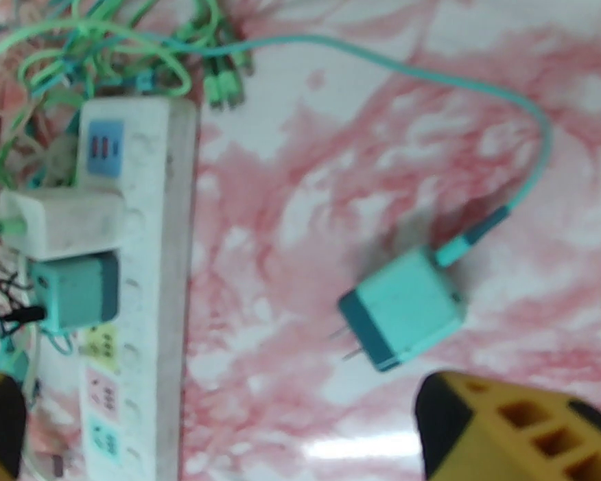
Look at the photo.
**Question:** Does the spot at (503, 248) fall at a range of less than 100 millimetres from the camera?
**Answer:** No.

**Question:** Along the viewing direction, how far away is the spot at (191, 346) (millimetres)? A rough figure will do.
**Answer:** ~276 millimetres.

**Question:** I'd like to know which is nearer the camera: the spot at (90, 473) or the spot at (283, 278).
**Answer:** The spot at (283, 278).

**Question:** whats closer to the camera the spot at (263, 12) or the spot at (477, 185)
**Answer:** The spot at (477, 185).

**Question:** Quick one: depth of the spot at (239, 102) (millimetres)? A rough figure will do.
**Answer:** ~237 millimetres.

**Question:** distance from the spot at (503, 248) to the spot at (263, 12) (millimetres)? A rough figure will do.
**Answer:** ~171 millimetres.

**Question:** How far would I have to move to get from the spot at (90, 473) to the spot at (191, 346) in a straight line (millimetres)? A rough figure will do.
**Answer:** ~162 millimetres.

